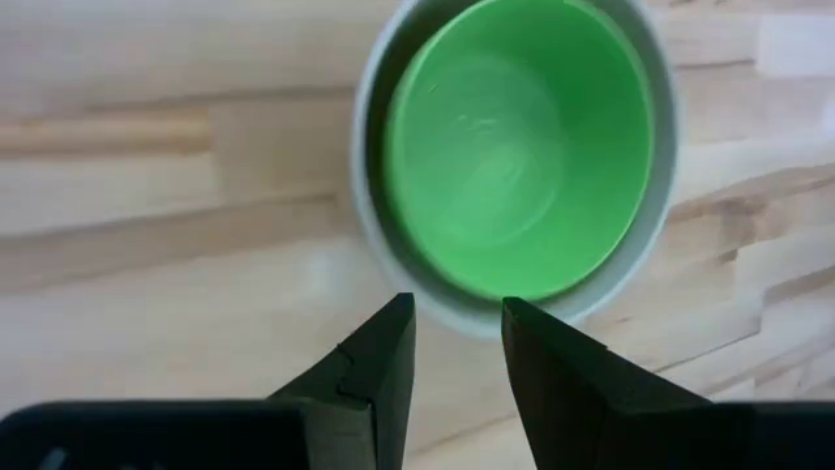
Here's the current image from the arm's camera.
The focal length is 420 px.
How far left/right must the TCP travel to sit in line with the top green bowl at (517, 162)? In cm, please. 4.1 to the right
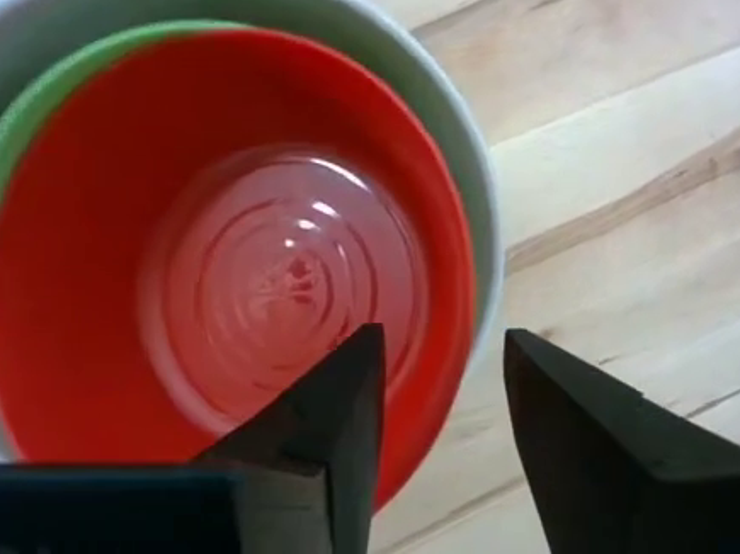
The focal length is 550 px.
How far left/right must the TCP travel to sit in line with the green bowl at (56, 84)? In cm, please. 8.9 to the left
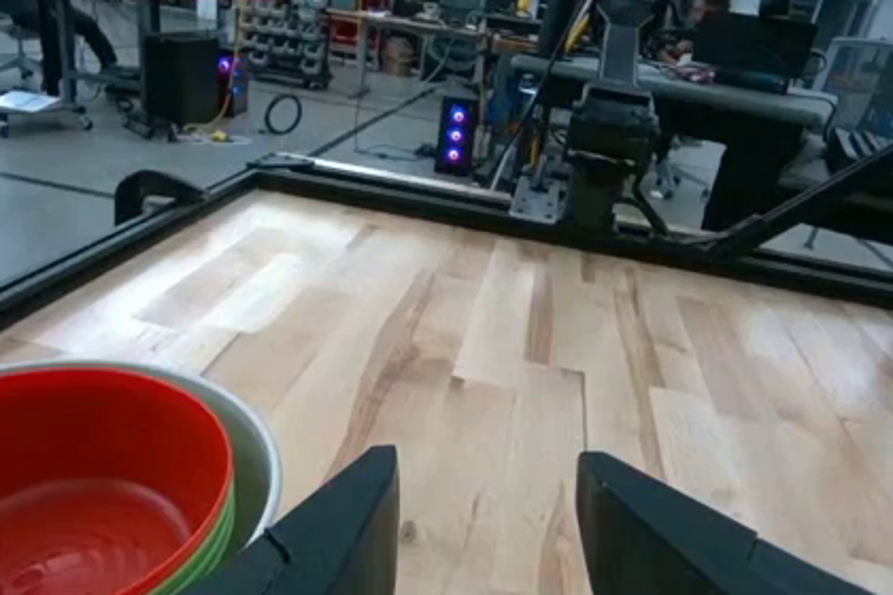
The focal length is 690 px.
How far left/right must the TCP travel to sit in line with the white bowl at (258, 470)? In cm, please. 6.8 to the left
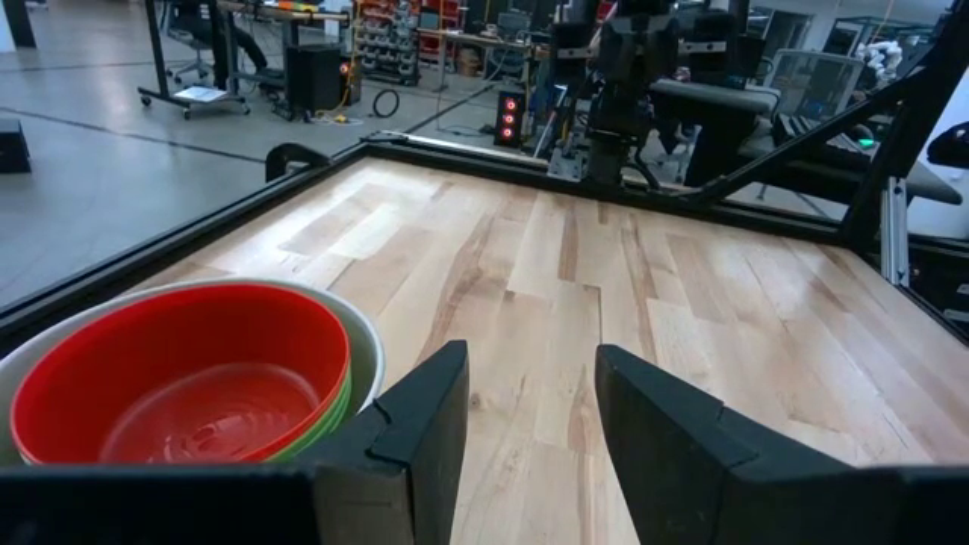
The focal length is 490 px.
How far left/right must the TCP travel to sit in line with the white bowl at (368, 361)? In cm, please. 6.7 to the left
